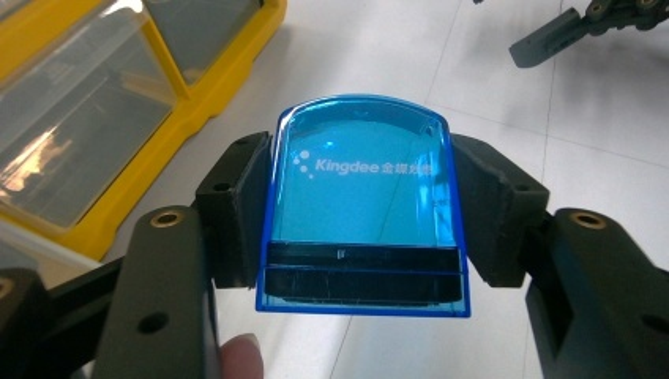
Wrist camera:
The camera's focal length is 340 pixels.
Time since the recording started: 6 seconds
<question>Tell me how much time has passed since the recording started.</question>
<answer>6 seconds have passed since the recording started.</answer>
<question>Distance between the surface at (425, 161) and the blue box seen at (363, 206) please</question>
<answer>Roughly 2.1 centimeters.</answer>
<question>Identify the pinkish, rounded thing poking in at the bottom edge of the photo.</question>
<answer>It is the tip of a person's finger.</answer>
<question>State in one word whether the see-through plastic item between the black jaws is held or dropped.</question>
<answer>Held</answer>
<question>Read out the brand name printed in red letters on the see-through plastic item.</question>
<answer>The brand name reads Kingdee, but its letters are white rather than red.</answer>
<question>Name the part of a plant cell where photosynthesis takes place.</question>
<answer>The chloroplast</answer>
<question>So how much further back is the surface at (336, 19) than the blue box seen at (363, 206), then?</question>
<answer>Roughly 24.4 centimeters.</answer>
